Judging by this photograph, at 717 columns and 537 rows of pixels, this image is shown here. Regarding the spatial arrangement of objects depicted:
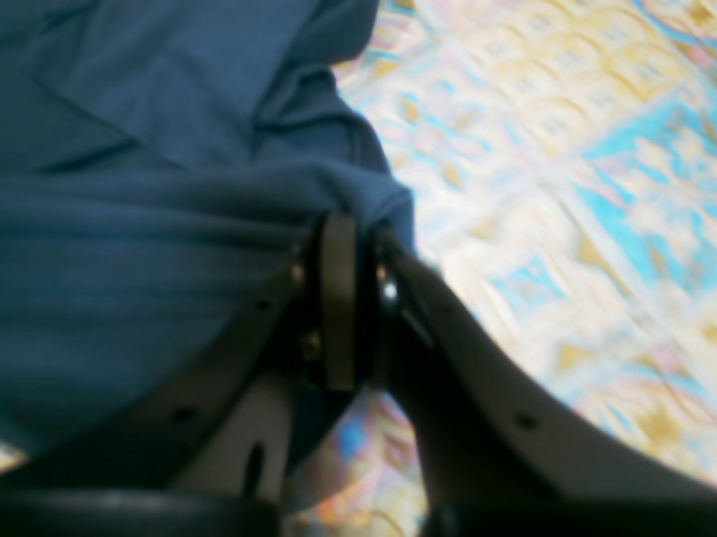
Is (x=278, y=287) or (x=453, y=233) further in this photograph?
(x=453, y=233)

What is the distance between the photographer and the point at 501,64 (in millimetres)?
230

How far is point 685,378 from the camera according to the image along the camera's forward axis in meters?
0.178

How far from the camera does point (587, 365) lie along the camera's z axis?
0.605 feet

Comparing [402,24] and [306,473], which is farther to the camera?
[402,24]

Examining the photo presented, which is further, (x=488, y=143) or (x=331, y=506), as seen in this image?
(x=488, y=143)

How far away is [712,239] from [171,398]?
236mm

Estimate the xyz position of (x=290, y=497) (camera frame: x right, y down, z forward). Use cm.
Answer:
(-3.1, 10.4, 18.4)

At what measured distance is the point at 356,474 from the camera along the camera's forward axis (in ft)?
0.602

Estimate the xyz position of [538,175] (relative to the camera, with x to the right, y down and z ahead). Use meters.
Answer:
(0.092, -0.047, 0.210)

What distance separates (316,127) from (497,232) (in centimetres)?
10.5

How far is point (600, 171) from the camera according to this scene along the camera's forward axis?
207 mm

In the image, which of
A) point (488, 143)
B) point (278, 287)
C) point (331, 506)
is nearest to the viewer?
point (278, 287)

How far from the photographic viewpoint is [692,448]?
6.72 inches

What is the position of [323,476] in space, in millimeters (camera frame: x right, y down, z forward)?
(-16, 95, 185)

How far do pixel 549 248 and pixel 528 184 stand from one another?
0.115ft

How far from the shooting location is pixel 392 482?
0.181 metres

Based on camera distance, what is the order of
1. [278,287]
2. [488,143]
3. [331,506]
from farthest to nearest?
[488,143] > [331,506] > [278,287]

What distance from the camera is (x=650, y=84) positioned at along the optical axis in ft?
0.709

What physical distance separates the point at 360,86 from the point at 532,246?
0.421 ft

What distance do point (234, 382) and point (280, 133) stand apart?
0.170 m

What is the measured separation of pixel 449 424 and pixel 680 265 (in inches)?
7.19

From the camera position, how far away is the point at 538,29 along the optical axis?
0.233m
